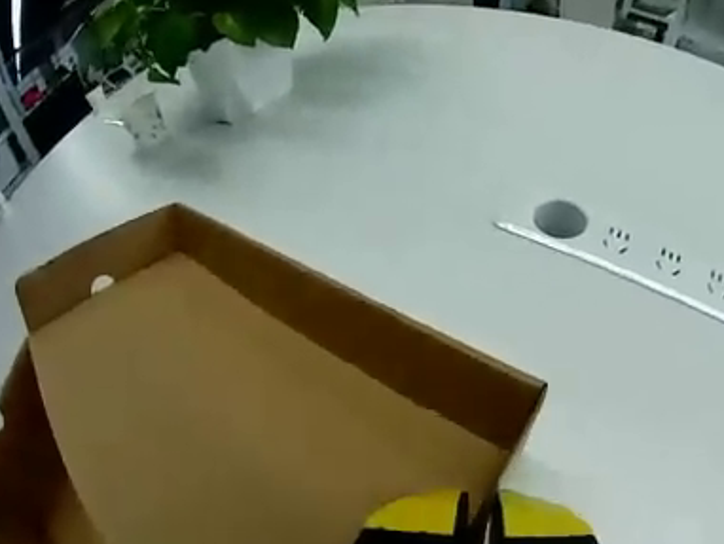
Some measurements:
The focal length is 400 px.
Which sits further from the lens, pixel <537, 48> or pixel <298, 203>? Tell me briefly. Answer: Of pixel <298, 203> and pixel <537, 48>, the one with the larger depth is pixel <537, 48>.
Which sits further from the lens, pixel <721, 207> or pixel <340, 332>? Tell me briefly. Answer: Of pixel <340, 332> and pixel <721, 207>, the one with the larger depth is pixel <721, 207>.
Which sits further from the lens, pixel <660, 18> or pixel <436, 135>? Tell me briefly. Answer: Of pixel <436, 135> and pixel <660, 18>, the one with the larger depth is pixel <660, 18>.
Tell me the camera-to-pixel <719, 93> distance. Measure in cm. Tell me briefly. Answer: The range from the camera to pixel <719, 93> is 36.3 cm.
